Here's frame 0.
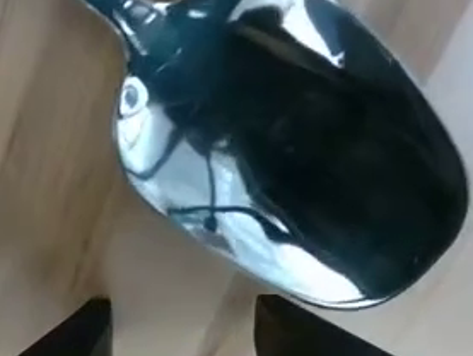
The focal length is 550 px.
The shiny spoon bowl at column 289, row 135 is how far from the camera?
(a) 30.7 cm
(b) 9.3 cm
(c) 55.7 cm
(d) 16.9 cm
b

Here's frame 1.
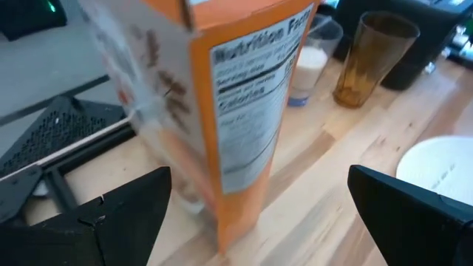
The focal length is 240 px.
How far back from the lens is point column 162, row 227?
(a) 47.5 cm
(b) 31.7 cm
b

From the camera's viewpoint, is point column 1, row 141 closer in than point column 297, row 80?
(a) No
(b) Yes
a

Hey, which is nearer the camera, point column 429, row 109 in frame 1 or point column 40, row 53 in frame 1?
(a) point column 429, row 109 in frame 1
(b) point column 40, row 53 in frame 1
a

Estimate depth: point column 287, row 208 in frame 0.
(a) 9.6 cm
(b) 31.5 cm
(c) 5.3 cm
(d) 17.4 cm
a

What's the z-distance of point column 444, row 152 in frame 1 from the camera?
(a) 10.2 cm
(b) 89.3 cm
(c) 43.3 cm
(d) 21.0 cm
c

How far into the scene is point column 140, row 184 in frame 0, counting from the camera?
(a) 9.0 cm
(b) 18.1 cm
a

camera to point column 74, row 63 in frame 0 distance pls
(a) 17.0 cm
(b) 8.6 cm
b

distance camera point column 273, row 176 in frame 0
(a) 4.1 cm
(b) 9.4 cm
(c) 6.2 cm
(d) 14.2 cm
b

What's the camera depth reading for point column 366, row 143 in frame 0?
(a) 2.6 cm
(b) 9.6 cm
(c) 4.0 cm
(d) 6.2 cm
b

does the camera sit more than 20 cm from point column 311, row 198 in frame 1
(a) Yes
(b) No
a

